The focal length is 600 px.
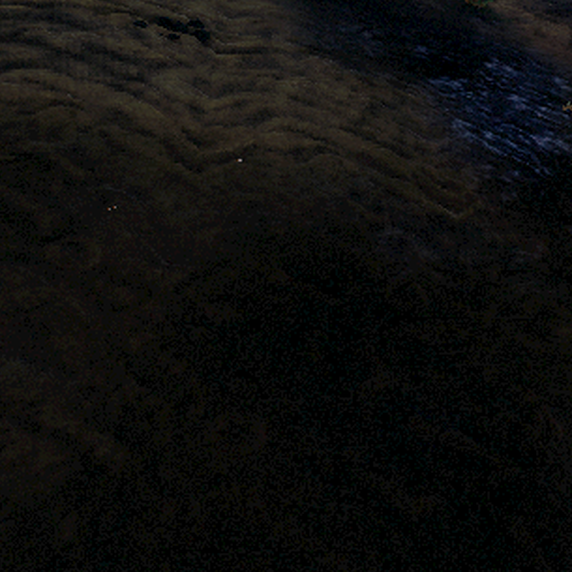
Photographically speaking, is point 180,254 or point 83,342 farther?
point 180,254

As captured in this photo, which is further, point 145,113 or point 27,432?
point 145,113

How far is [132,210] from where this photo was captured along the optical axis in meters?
2.78

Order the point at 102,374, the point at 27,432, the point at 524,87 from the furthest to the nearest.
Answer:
the point at 524,87
the point at 102,374
the point at 27,432

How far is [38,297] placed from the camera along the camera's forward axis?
239 centimetres

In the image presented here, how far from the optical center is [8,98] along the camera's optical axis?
10.4 feet

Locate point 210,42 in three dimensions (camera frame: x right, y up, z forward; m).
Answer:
(-0.53, 1.75, 4.14)

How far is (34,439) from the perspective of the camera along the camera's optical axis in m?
2.09

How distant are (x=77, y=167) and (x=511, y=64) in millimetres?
4186

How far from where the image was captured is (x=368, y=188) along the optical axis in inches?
126

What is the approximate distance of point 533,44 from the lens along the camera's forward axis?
19.2 ft

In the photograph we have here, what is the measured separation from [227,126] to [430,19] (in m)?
3.45

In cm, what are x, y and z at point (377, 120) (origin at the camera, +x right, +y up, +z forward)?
(60, 109, 378)

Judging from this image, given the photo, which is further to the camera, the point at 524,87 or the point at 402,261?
the point at 524,87

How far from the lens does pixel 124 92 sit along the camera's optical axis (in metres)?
3.40

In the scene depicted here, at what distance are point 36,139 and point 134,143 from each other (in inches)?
17.0

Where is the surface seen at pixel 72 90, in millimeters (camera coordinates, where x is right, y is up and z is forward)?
(-1154, 1088, 3339)

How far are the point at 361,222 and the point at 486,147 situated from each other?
145 cm

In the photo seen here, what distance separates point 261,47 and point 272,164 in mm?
1536

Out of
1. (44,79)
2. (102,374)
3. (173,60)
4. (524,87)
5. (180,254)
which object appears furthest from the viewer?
(524,87)

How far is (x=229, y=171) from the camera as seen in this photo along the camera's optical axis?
3.11m

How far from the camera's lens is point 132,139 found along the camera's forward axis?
3096 millimetres

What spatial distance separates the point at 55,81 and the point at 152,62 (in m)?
0.63
